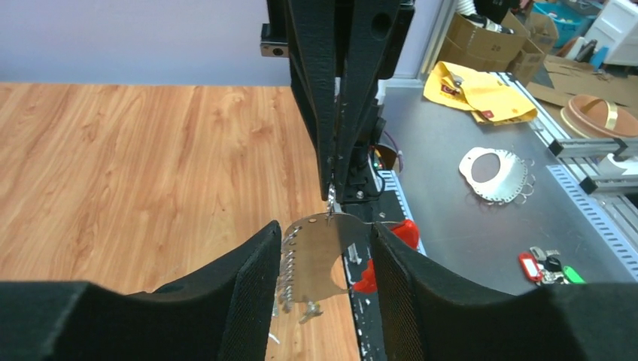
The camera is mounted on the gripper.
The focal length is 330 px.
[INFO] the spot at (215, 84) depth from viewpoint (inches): 31
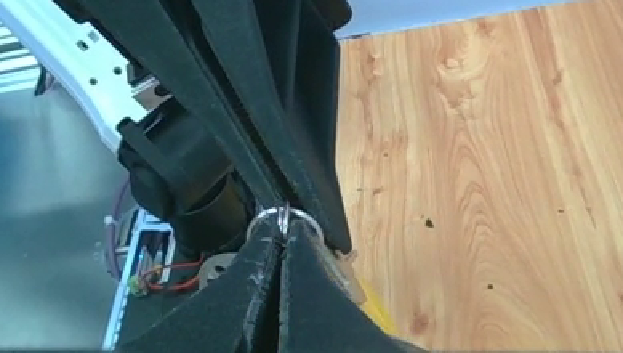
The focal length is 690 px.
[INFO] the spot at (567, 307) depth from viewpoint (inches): 19
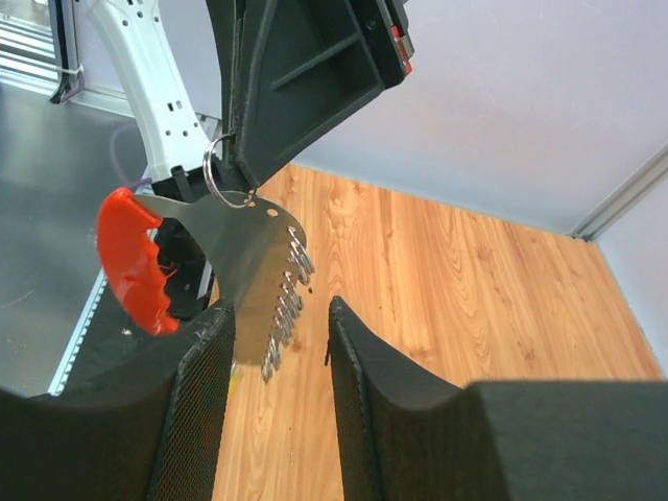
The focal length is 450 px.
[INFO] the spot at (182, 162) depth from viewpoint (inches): 18
